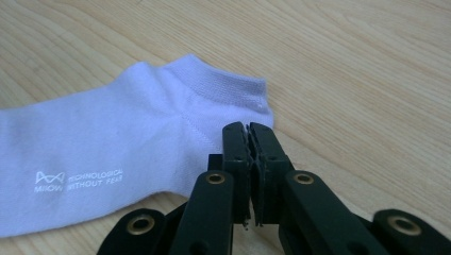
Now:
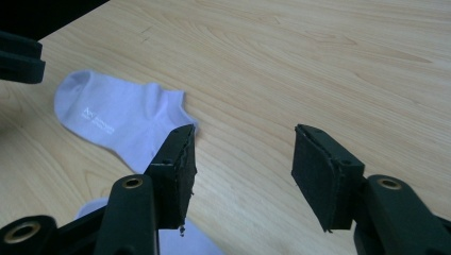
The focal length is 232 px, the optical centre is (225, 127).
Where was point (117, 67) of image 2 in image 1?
[95, 46]
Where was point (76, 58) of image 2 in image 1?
[32, 25]
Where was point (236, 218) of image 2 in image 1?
out of view
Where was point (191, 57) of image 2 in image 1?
[224, 37]
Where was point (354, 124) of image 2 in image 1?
out of view
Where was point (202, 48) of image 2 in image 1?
[243, 20]
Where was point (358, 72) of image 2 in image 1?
out of view
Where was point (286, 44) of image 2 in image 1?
[403, 21]
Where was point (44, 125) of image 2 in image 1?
out of view
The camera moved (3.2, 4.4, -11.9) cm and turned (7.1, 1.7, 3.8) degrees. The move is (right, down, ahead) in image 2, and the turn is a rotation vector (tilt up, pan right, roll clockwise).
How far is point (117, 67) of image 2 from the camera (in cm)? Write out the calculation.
In image 1: (95, 46)
Lens distortion: small
Without the rotation = (95, 46) rotated by (-7.1, -1.7, -3.8) degrees = (86, 85)
Parallax in x = 86 - 117 = -31 px
Pixels from centre = 86 - 225 = -139 px
Depth = (focal length * move right - pixels from centre * move ahead) / parallax = (232 * 3.2 - (-139) * (-11.9)) / (-31) = (742.4 - 1654.1) / (-31) = -911.7 / (-31) = 29.4 cm
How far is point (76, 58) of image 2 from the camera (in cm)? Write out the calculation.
In image 1: (32, 25)
Lens distortion: small
Without the rotation = (32, 25) rotated by (-7.1, -1.7, -3.8) degrees = (23, 68)
Parallax in x = 23 - 76 = -53 px
Pixels from centre = 23 - 225 = -202 px
Depth = (focal length * move right - pixels from centre * move ahead) / parallax = (232 * 3.2 - (-202) * (-11.9)) / (-53) = (742.4 - 2403.8) / (-53) = -1661.4 / (-53) = 31.3 cm
